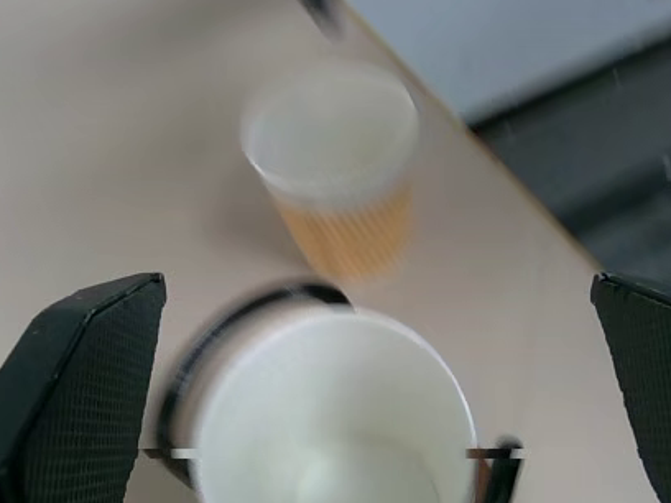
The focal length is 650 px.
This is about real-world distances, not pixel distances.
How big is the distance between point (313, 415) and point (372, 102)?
127mm

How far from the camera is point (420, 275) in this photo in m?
0.310

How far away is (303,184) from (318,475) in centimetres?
11.4

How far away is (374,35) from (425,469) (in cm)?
26.8

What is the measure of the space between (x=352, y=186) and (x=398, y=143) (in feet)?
0.082

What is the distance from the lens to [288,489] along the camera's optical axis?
0.798ft

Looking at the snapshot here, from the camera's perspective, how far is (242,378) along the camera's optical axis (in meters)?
0.192

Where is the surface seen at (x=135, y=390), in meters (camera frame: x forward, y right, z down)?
(0.091, -0.028, 0.020)

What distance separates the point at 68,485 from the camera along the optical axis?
0.068m

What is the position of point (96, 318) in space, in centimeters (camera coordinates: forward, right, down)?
(7.7, -2.9, 0.8)

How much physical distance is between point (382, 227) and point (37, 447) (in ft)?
0.763

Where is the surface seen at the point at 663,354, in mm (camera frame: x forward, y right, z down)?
(86, 43, 14)

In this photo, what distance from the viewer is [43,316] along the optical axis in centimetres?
7.9

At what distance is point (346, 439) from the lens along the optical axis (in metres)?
0.250

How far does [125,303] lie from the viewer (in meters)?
0.087

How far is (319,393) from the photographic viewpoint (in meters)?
0.223

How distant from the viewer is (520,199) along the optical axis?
324 mm
